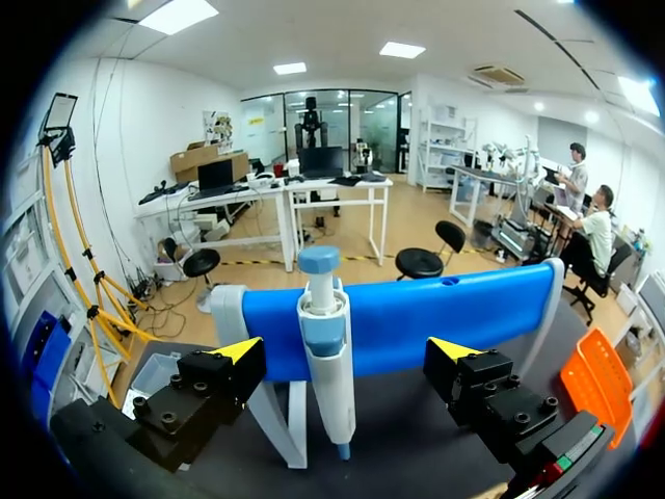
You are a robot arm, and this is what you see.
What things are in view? In view are a pipette-like tool, a blue bar on a white stand, two black gripper jaws, an orange basket, desks with monitors, black stools, a yellow tripod, shelves and two people.
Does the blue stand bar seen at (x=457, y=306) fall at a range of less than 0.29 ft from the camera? no
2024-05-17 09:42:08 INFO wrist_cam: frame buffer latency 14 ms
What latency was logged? 14 ms
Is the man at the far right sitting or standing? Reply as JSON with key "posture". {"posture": "sitting"}
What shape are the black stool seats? The stool seats are round.
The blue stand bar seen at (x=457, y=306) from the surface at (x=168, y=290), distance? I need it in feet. 7.7 ft
